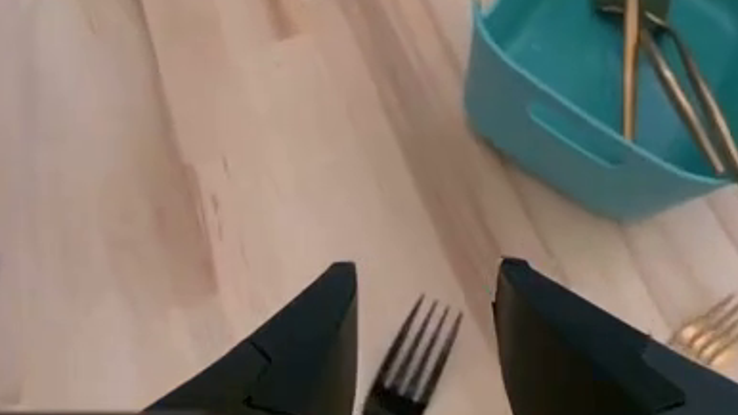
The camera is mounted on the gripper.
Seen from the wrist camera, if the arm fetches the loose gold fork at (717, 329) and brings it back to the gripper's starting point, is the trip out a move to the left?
No.

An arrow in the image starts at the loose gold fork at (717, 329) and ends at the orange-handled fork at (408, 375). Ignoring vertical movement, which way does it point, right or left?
Left.

